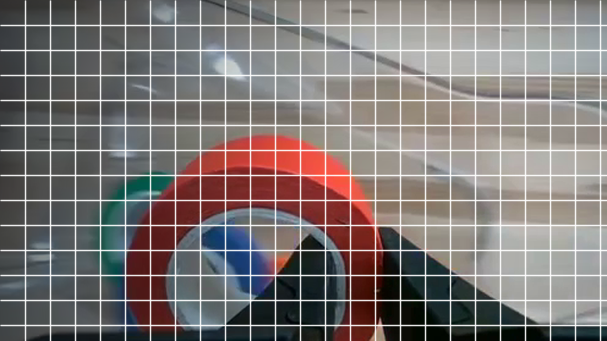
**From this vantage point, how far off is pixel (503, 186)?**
197 millimetres

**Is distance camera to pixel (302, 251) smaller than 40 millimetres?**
no

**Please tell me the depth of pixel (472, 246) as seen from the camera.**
197 millimetres

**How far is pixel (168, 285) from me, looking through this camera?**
97 millimetres

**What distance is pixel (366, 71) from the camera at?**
215 millimetres

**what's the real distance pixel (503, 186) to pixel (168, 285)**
169 millimetres

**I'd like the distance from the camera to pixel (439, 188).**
202 millimetres

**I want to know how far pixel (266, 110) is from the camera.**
222 millimetres

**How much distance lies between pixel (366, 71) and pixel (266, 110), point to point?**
59 millimetres

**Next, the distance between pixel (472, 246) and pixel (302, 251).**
140 millimetres

